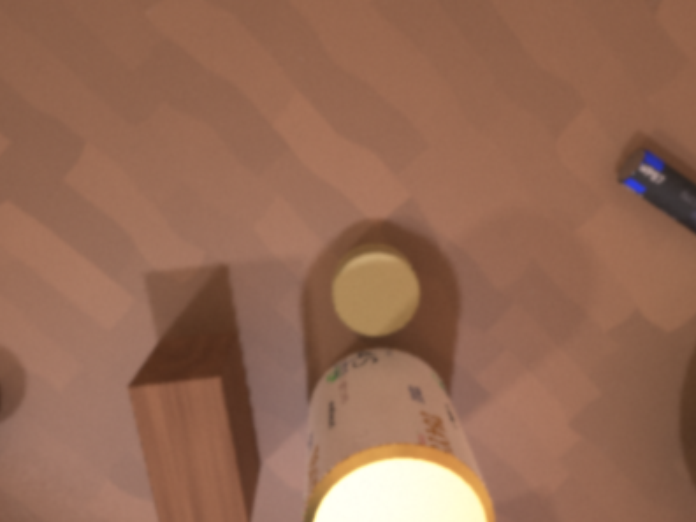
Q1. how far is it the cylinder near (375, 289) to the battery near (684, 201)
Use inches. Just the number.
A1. 5.8

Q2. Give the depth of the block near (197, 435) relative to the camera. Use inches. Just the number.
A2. 11.6

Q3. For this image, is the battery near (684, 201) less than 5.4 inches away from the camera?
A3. nope

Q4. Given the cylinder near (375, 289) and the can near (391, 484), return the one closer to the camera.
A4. can

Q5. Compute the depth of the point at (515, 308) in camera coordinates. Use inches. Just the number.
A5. 13.8

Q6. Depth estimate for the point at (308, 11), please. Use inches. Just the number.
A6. 12.5

